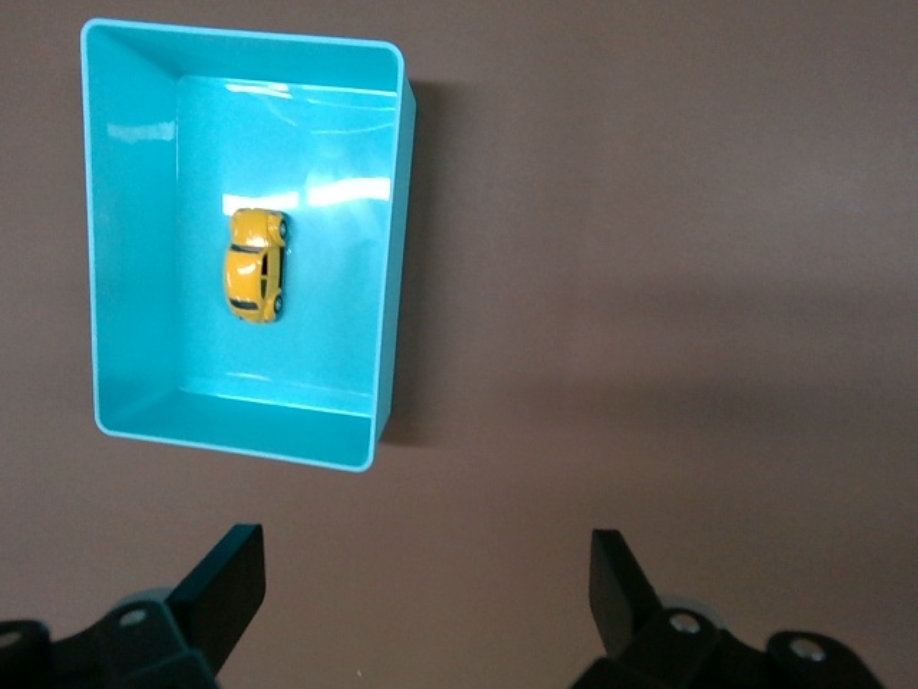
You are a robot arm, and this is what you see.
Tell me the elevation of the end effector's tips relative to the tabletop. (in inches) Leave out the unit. 14.2
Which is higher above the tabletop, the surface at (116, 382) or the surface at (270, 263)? surface at (116, 382)
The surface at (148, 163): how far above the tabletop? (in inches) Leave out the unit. 1.3
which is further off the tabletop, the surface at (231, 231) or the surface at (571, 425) surface at (231, 231)
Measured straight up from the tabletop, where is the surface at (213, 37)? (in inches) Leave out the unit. 3.6
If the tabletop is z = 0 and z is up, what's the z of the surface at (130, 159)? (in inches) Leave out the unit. 2.1
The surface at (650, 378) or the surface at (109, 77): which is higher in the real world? surface at (109, 77)
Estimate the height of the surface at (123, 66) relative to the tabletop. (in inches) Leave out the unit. 2.5
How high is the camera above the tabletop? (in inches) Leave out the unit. 19.9
